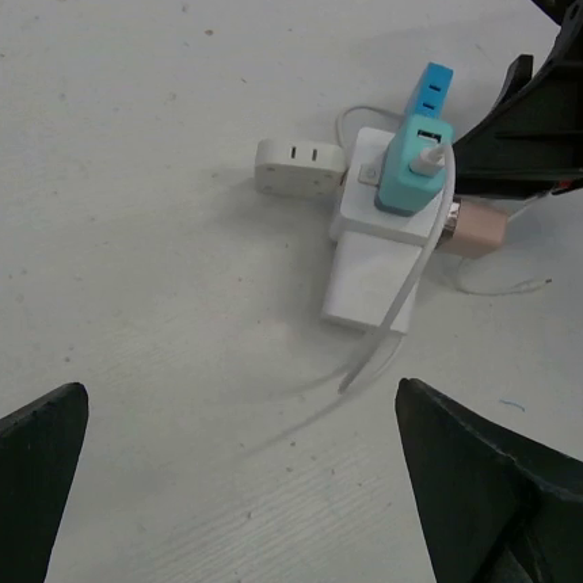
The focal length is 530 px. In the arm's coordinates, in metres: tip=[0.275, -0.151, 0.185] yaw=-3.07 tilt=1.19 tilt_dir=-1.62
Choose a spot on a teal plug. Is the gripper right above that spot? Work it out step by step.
Teal plug: at (406, 191)
Going straight down, the gripper lands at: (163, 436)
Offset right in the image ≈ 0.107 m
Offset up in the image ≈ 0.124 m
Image right, in the arm's axes = (cos(yaw), sin(yaw)) = (cos(-3.07), sin(-3.07)) = (-0.997, -0.072)
Image up, in the arm's axes = (-sin(yaw), cos(yaw)) = (0.072, -0.997)
Move = offset right · image right + offset up · image up = 0.107 · (-0.997, -0.072) + 0.124 · (0.072, -0.997) = (-0.098, -0.131) m
Target = tip + move = (0.275, -0.151) + (-0.098, -0.131) = (0.177, -0.282) m
Distance to move = √((-0.098)² + (-0.131)²) = 0.164 m
Lined up (within 0.02 m)? 0.164 ≥ 0.02, so no
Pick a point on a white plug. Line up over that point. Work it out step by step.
White plug: at (297, 168)
Going straight down, the gripper lands at: (163, 436)
Offset right in the image ≈ 0.065 m
Offset up in the image ≈ 0.160 m
Image right, in the arm's axes = (cos(yaw), sin(yaw)) = (cos(-3.07), sin(-3.07)) = (-0.997, -0.072)
Image up, in the arm's axes = (-sin(yaw), cos(yaw)) = (0.072, -0.997)
Move = offset right · image right + offset up · image up = 0.065 · (-0.997, -0.072) + 0.160 · (0.072, -0.997) = (-0.053, -0.164) m
Target = tip + move = (0.275, -0.151) + (-0.053, -0.164) = (0.222, -0.315) m
Distance to move = √((-0.053)² + (-0.164)²) = 0.172 m
Lined up before moving (within 0.02 m)? 0.172 ≥ 0.02, so no
